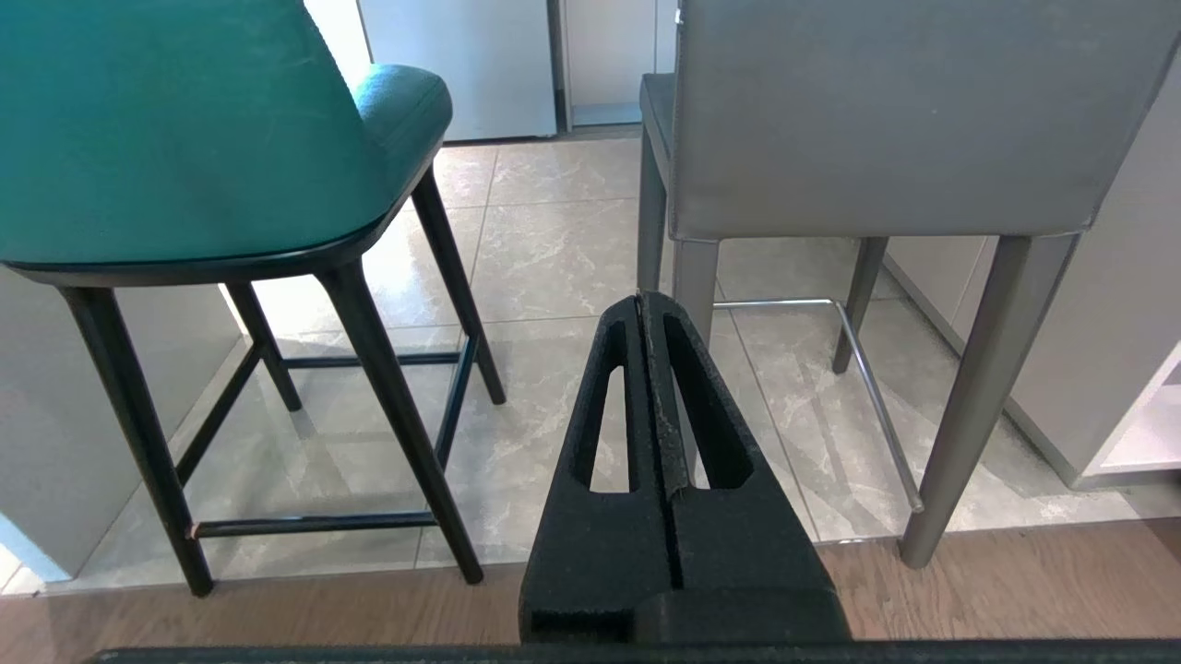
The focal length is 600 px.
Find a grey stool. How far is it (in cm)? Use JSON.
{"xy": [887, 111], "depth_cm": 49.3}
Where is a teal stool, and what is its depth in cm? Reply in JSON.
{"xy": [184, 130], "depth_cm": 44.9}
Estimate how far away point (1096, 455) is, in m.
0.85
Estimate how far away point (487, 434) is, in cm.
113.6
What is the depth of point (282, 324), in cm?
144.2
